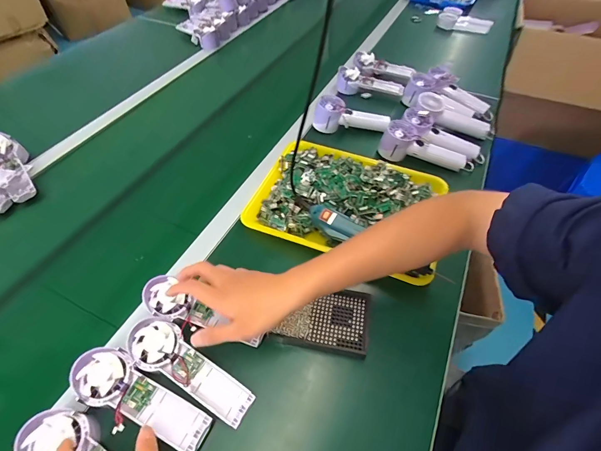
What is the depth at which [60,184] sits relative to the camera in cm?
64.3

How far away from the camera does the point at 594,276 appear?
23.3cm

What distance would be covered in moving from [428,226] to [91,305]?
0.496 metres

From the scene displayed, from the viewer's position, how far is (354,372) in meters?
0.424

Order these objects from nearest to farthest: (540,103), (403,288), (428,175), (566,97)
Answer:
(403,288) < (428,175) < (540,103) < (566,97)

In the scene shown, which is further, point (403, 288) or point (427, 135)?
point (427, 135)

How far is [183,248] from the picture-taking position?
21.89 inches

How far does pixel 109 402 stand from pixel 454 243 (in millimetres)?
451

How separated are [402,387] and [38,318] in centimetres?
88.8

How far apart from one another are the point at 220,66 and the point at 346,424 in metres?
1.104

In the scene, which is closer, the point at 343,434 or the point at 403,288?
the point at 343,434

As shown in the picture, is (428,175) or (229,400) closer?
(229,400)

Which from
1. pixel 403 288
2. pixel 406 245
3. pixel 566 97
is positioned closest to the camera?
pixel 406 245

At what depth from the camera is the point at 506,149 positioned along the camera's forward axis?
125.0 centimetres

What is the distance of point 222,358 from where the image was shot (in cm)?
40.9

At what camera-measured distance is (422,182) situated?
612mm

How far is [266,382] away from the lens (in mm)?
404

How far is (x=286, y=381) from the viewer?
409mm

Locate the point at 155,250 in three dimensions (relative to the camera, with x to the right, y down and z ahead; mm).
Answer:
(-249, 43, 537)

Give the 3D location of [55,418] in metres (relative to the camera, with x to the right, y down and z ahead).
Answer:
(-0.270, 0.213, 0.344)

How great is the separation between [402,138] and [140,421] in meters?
0.639

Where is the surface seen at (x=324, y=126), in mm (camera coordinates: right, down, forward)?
(54, -221, 697)

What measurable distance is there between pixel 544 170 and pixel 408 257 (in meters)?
1.238
